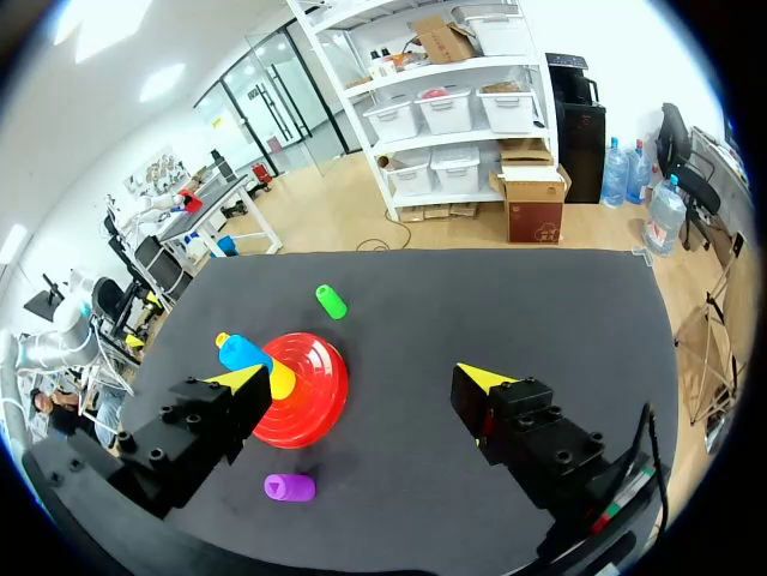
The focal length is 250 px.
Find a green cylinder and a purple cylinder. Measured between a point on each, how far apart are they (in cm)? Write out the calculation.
Green cylinder: pixel (330, 300), depth ≈ 36.4 cm
Purple cylinder: pixel (290, 485), depth ≈ 19.0 cm
Difference across the image ≈ 18.5 cm
Depth difference = 36.4 - 19.0 = 17.4 cm
Total distance = √(difference across the image² + depth difference²) = √(18.5² + 17.4²) = 25.4 cm
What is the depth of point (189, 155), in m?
3.630
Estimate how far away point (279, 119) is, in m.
3.747
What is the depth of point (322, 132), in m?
3.734
